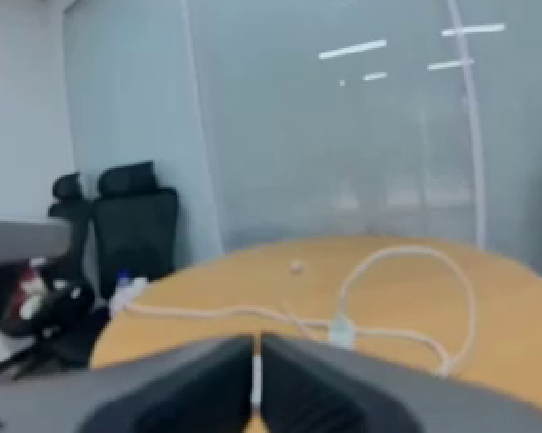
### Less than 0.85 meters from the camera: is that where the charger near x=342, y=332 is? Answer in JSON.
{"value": true}

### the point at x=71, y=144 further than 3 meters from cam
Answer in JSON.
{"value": false}

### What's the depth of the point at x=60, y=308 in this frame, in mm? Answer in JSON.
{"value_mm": 1299}

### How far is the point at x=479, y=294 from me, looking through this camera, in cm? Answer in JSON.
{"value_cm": 51.1}

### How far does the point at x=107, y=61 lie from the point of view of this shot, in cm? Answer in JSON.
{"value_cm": 138.5}

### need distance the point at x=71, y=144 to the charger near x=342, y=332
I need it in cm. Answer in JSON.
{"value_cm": 206.4}

